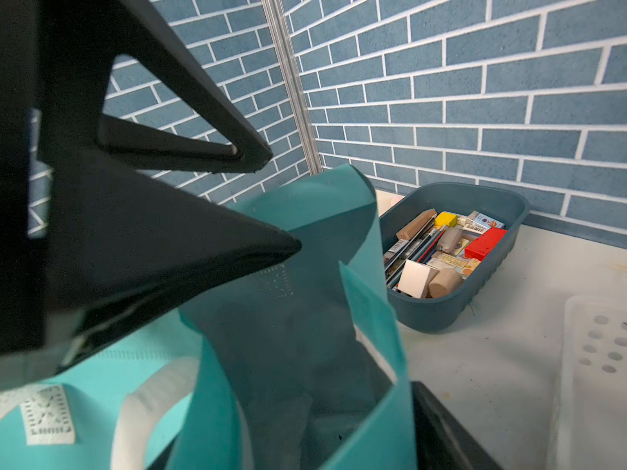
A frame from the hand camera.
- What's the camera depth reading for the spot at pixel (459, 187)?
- The spot at pixel (459, 187) is at a depth of 17.3 inches.
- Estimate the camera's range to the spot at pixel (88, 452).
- In this image, the depth of the spot at pixel (88, 452) is roughly 5.0 inches.
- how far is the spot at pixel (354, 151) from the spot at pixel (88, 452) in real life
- The distance separating the spot at pixel (88, 452) and the spot at pixel (354, 151) is roughly 27.1 inches.
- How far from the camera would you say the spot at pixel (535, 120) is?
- From where the picture was taken, the spot at pixel (535, 120) is about 14.7 inches away.
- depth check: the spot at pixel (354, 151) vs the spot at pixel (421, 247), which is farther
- Comparing the spot at pixel (354, 151) with the spot at pixel (421, 247), the object at greater depth is the spot at pixel (354, 151).
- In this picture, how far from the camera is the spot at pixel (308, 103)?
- Relative to the camera, the spot at pixel (308, 103) sits at a depth of 30.1 inches.
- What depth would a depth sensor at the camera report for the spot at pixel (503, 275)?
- In this image, the depth of the spot at pixel (503, 275) is roughly 14.0 inches.
